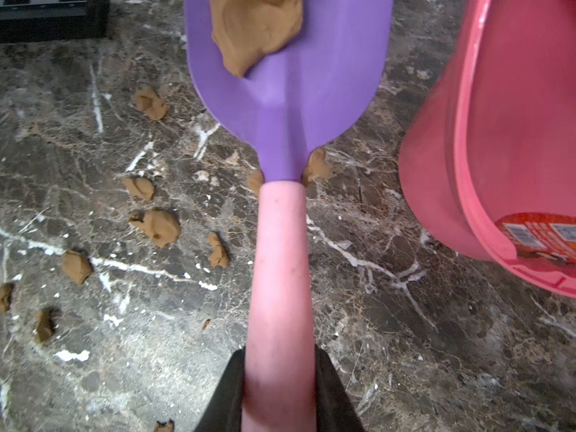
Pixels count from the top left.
### Calculate the distance from the hand trowel @ (280, 262) to the spot at pixel (331, 255). (Unit: cm)
approximately 15.8 cm

### So how far is the spot at pixel (469, 314) from the spot at pixel (58, 241)? (Unit: cm)
approximately 39.3 cm

### What depth would a depth sensor at the camera report for the hand trowel @ (280, 262)? (Unit: cm)
approximately 7.9 cm

### How far from the camera would you say the spot at pixel (551, 305) is? (Unit: cm)
approximately 22.3 cm

### Note to self: check how much farther the spot at pixel (181, 279) is from the camera than the spot at pixel (284, 261). (Unit: cm)
approximately 14.4 cm

### From where this photo was taken, how far away is the spot at pixel (331, 255)? (Unit: cm)
approximately 22.9 cm

